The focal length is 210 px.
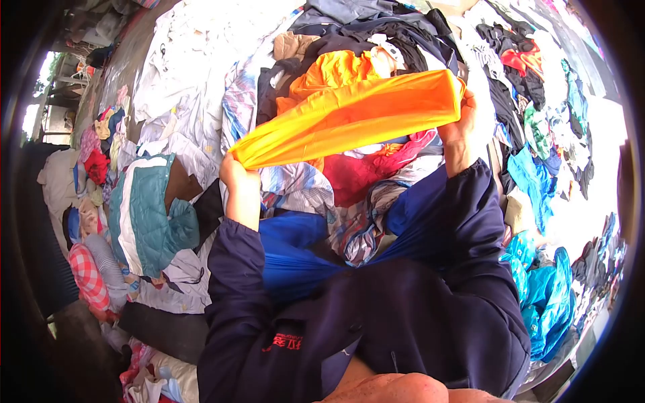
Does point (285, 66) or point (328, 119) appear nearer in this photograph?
point (328, 119)

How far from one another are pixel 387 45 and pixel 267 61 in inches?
21.05

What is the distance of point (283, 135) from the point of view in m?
0.42

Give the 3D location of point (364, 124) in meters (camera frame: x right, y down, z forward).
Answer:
(0.082, -0.120, 0.353)

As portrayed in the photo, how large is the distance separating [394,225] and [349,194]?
0.742 feet

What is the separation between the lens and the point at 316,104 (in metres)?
0.39

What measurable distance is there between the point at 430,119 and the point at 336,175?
1.808ft

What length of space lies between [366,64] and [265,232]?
63.8 centimetres

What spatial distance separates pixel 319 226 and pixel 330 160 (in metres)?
0.27

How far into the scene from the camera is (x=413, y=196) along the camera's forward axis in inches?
19.32

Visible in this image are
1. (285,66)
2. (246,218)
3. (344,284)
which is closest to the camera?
(344,284)

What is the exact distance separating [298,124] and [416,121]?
0.23m

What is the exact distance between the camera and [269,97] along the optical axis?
781mm

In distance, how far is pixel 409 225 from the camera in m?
0.46

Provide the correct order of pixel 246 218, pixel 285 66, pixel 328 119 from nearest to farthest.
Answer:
1. pixel 246 218
2. pixel 328 119
3. pixel 285 66

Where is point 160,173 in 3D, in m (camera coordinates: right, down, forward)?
(-0.828, -0.092, 0.845)

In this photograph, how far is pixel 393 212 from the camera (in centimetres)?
70.8

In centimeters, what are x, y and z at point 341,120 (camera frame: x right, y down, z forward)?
(6.0, -18.5, 51.7)

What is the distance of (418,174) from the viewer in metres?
0.72

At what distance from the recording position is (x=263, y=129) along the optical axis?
0.43 m

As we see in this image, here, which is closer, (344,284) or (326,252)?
(344,284)

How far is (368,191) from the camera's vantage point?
31.97 inches
